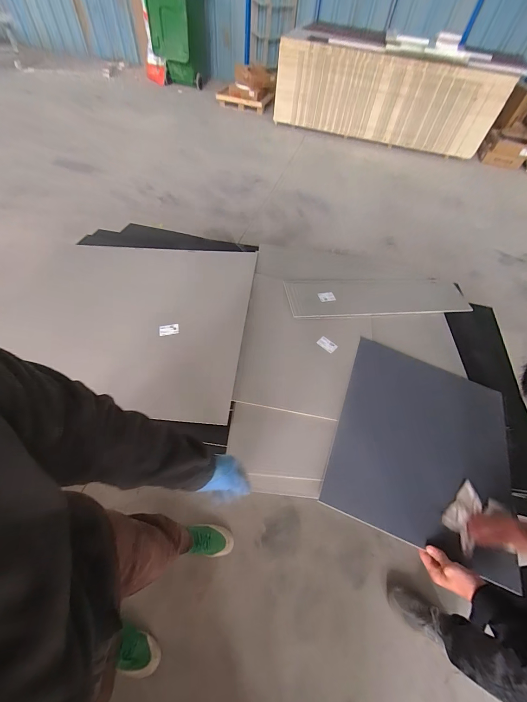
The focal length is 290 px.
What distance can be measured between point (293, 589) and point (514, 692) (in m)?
0.651

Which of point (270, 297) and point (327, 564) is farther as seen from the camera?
point (327, 564)

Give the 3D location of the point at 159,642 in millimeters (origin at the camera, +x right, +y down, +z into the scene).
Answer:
(-357, 1004, 995)

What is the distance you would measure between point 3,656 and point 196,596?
3.779 ft

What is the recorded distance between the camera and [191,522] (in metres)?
1.197

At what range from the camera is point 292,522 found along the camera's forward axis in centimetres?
123.1

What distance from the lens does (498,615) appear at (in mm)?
533

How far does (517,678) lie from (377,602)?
1.668 feet

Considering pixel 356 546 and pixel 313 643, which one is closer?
pixel 313 643

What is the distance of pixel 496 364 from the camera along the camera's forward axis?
1125 mm

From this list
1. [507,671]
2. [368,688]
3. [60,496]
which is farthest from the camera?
[368,688]

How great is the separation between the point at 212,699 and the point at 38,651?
3.827 ft

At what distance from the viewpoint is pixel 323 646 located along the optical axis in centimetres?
101.4

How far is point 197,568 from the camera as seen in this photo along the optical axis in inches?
43.73

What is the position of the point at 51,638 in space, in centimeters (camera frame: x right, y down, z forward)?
(-14.9, 20.2, 20.4)

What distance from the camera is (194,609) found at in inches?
41.21

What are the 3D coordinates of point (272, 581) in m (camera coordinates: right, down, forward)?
(0.035, 0.879, 1.104)

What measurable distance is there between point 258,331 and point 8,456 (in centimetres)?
85.7

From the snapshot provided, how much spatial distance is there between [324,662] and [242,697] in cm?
28.8

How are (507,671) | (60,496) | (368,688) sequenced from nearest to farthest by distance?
(60,496)
(507,671)
(368,688)

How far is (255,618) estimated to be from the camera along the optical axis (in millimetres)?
1044

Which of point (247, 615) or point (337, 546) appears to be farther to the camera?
point (337, 546)

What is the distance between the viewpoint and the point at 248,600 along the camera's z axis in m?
1.071
